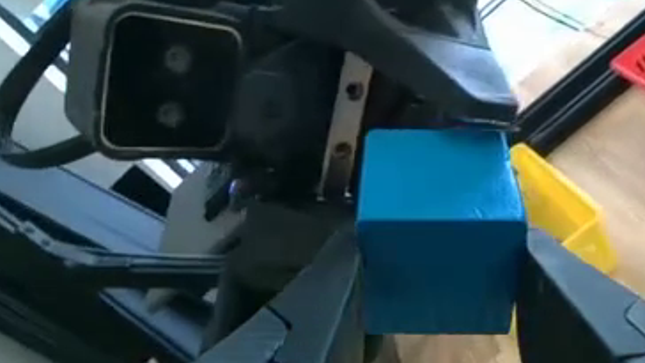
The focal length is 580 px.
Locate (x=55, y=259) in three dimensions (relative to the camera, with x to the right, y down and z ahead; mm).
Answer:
(-258, 75, 592)

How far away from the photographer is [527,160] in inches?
19.64

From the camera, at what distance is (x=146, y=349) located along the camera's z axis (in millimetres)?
642

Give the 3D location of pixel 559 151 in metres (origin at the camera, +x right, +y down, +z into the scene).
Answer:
(0.240, -0.031, 0.560)

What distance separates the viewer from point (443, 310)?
0.347 feet

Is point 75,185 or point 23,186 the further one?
point 75,185

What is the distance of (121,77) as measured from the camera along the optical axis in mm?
177

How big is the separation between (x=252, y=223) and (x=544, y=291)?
0.114 meters

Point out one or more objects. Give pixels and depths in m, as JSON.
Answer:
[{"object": "blue cube", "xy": [442, 223], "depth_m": 0.098}]

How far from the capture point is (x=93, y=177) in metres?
3.440

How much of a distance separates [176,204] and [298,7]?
4.007 feet

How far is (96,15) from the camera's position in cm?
17.5

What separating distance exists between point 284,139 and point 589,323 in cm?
13.8

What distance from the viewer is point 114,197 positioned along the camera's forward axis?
132.62 inches

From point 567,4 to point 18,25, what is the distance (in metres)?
3.058

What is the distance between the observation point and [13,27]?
3411 millimetres

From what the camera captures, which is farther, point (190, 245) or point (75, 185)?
point (75, 185)

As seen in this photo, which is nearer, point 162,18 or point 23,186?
point 162,18
